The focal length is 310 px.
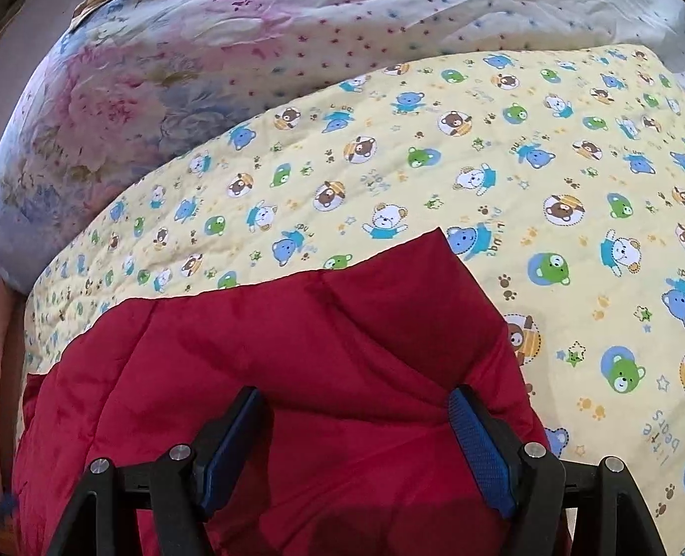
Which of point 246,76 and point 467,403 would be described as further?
point 246,76

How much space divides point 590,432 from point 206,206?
381mm

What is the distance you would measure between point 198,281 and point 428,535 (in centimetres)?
27.8

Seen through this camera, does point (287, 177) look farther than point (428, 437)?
Yes

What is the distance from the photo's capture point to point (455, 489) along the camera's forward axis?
0.278ft

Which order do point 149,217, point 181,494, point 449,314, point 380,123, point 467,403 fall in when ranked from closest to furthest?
point 181,494, point 467,403, point 449,314, point 380,123, point 149,217

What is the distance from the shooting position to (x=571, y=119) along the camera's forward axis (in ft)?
0.651

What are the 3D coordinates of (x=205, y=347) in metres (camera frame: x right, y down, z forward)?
(-0.066, 0.032, 0.134)

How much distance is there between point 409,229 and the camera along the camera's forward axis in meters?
0.214

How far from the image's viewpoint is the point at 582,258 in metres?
0.143

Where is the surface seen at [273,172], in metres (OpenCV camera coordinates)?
(-0.072, -0.110, 0.303)

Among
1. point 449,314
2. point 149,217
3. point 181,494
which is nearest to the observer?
point 181,494

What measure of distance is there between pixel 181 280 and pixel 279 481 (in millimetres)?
248

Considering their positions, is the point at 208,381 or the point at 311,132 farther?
the point at 311,132

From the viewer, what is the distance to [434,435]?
0.103 metres

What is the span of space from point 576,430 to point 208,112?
45.5cm

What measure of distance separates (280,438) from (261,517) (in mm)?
36

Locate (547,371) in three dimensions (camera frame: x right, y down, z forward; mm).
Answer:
(102, 44, 123)

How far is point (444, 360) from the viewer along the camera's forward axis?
4.39 inches

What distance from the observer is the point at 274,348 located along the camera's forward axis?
123 millimetres

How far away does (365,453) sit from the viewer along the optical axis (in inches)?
4.08

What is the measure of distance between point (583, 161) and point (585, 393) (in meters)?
0.181

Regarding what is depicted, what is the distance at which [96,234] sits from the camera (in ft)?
1.222
